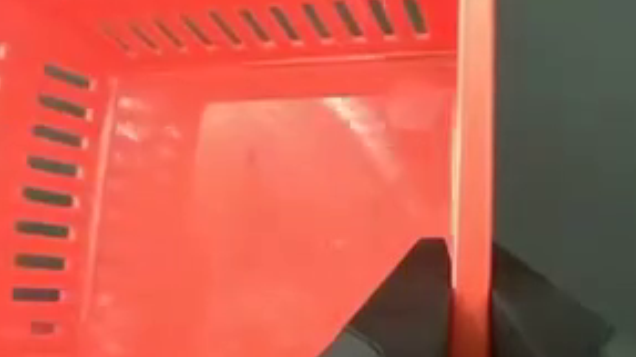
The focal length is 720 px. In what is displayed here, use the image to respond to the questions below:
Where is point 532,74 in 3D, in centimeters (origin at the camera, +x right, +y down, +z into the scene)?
(8.8, -4.2, 28.4)

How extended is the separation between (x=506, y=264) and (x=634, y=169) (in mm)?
213

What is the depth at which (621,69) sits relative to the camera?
27.4cm

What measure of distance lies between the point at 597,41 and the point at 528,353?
9.30 inches

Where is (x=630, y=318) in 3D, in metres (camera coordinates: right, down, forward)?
(0.129, 0.058, 0.287)

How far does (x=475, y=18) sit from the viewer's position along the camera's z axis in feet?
0.324

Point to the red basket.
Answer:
(167, 160)

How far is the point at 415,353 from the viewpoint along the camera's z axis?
0.225 ft

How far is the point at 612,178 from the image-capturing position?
0.281 metres

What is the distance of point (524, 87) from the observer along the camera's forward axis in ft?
0.936

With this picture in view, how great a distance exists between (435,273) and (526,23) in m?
0.217

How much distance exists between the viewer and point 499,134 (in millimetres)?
291

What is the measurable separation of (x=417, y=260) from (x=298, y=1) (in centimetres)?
8.3

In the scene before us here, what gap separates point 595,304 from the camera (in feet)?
0.953

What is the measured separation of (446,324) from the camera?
7.8 centimetres
